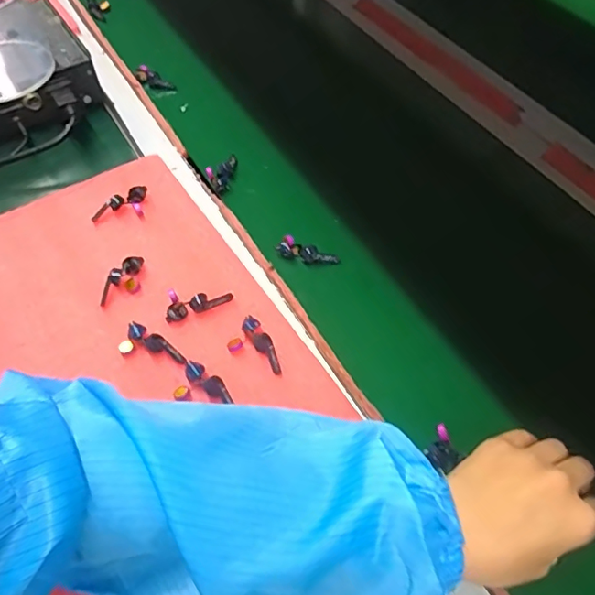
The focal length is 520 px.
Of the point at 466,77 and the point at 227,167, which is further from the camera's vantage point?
the point at 466,77

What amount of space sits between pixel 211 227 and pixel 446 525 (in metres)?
0.31

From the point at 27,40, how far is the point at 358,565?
0.59 m

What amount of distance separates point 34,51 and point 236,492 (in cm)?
51.6

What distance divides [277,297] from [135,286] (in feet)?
0.39

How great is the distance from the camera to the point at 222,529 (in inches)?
9.66

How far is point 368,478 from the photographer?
255mm

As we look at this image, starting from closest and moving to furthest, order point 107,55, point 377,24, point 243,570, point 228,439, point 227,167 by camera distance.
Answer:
point 243,570 < point 228,439 < point 227,167 < point 107,55 < point 377,24

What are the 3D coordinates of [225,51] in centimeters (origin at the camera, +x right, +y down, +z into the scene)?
(-18.3, -62.1, 131.9)

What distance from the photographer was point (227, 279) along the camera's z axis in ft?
1.43

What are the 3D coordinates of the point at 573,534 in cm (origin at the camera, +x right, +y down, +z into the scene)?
(14.5, 12.5, 27.5)

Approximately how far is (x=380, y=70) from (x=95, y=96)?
0.89 meters

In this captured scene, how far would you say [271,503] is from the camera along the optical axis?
0.25 meters

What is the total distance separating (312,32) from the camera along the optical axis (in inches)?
51.41

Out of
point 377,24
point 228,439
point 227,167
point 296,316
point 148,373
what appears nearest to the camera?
point 228,439

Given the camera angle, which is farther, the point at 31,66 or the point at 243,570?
the point at 31,66

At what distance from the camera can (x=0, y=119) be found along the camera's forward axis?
52.6cm

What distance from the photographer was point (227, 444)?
0.28m

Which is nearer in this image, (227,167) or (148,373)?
(148,373)

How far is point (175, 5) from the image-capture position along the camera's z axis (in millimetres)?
1241

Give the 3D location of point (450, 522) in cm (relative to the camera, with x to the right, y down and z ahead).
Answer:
(7.9, 11.6, 26.7)

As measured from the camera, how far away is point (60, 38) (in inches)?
21.80

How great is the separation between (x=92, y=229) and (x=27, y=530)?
30.3 centimetres
